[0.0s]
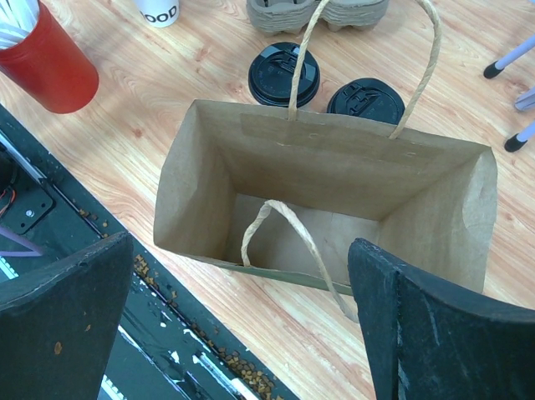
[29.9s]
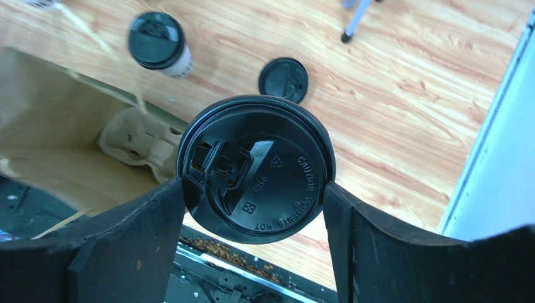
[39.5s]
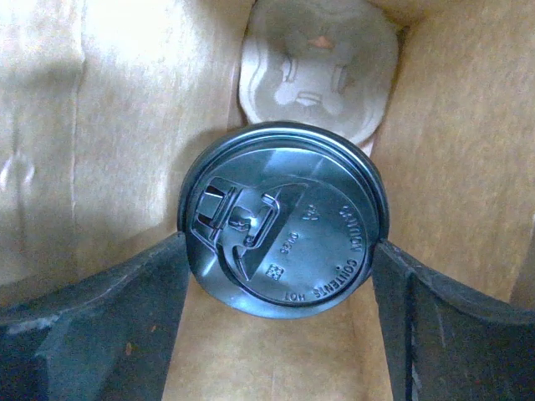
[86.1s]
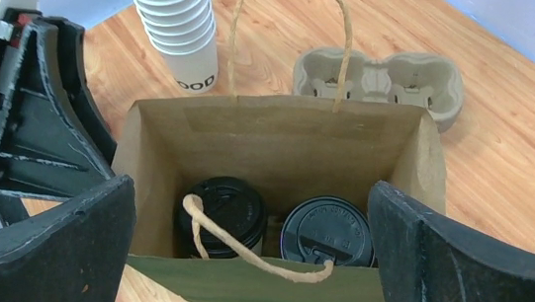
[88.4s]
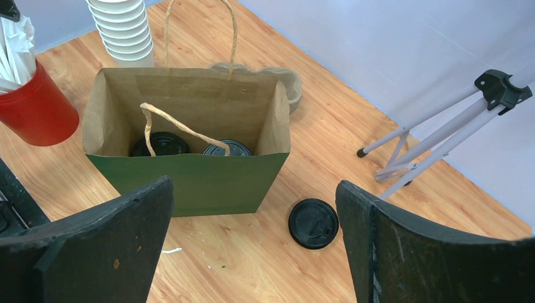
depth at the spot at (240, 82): 350 millimetres
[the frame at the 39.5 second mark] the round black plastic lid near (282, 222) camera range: 141 millimetres
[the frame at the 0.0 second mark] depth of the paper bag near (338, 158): 314 millimetres
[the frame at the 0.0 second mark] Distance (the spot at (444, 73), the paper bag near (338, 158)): 369 millimetres
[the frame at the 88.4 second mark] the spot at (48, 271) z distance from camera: 64 millimetres
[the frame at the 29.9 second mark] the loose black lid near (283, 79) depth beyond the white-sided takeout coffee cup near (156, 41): 91 millimetres
